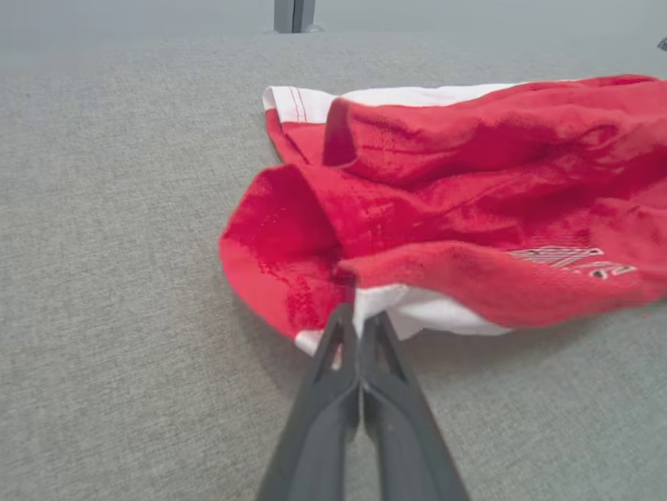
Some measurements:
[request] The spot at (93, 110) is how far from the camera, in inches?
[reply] 9.2 in
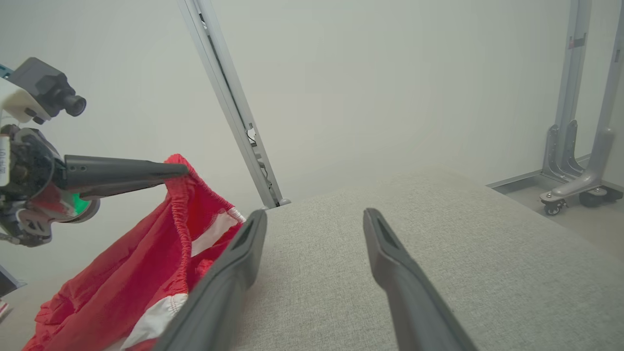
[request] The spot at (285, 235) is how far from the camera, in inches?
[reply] 14.4 in
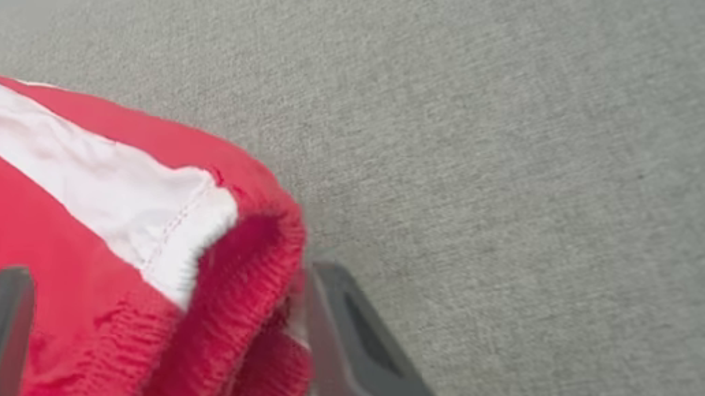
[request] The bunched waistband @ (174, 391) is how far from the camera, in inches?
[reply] 5.2 in
